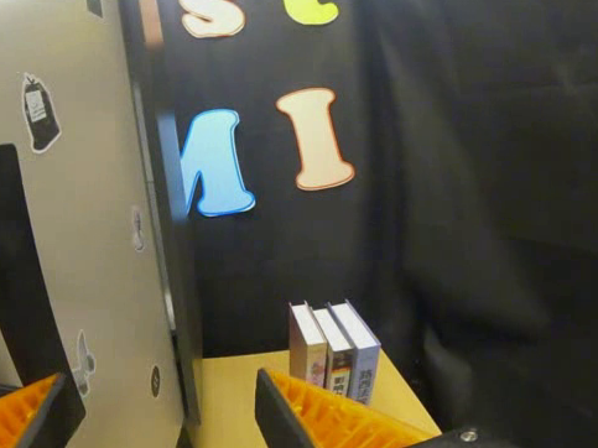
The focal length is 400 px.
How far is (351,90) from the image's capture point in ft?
3.444

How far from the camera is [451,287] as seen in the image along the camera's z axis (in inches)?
39.95

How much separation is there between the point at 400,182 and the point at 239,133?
0.479 metres

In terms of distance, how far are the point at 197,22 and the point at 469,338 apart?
1226mm

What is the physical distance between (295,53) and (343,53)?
0.140 meters

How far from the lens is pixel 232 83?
3.262ft

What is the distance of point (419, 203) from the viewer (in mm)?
1070

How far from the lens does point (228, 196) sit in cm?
105.2

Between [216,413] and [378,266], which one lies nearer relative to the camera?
[216,413]

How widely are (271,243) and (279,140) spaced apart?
0.318 metres

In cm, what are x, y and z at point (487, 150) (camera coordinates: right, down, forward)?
(47.4, -18.3, 87.5)

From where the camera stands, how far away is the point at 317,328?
1.982 feet

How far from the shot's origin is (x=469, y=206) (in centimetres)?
95.7

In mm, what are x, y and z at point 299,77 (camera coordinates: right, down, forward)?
(21, -448, 1021)

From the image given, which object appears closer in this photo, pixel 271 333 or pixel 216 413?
pixel 216 413

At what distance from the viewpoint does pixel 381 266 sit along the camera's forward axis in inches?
45.78

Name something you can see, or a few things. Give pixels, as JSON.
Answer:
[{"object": "black bar handle", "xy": [6, 266]}]
